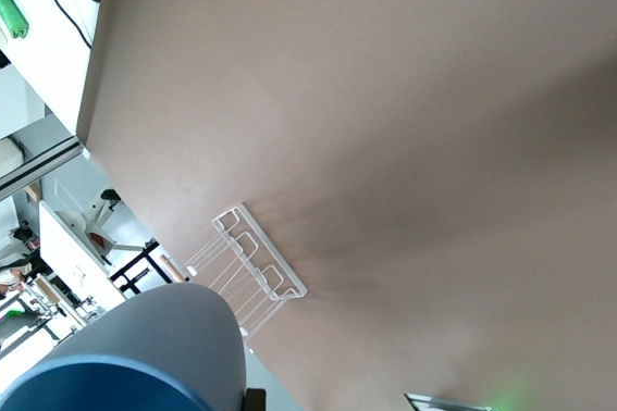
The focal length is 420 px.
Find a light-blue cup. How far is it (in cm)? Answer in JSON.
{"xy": [153, 370], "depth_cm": 11.1}
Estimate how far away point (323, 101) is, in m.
0.53
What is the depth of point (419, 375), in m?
0.80
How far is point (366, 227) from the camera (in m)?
0.63
